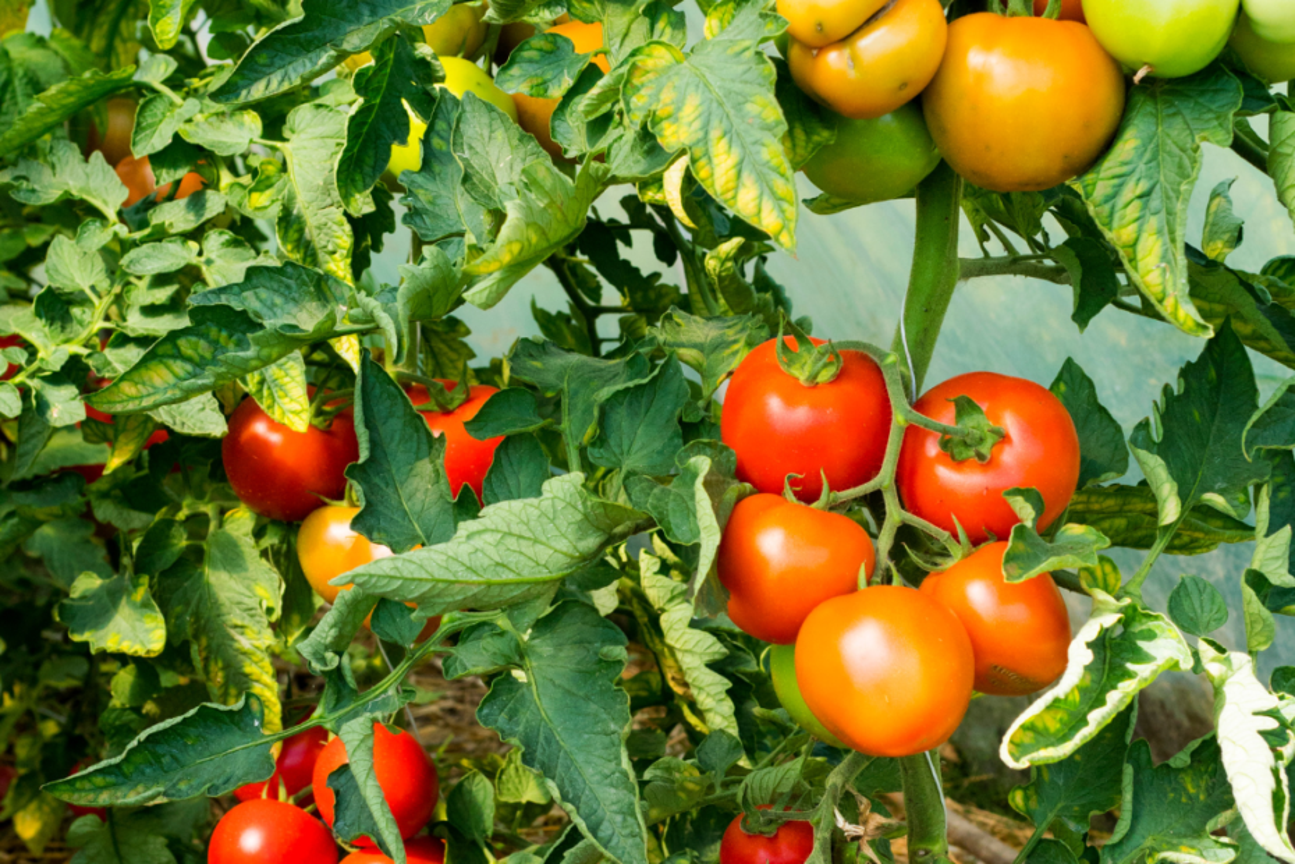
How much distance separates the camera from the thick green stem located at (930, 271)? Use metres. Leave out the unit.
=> 0.560
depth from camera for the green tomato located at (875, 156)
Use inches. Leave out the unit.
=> 20.5
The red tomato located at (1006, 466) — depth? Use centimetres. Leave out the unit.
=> 52.4
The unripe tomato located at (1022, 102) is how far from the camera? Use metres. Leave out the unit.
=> 0.480
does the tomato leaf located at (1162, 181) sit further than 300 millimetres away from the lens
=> Yes.
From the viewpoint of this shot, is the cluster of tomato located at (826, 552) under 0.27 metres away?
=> No.
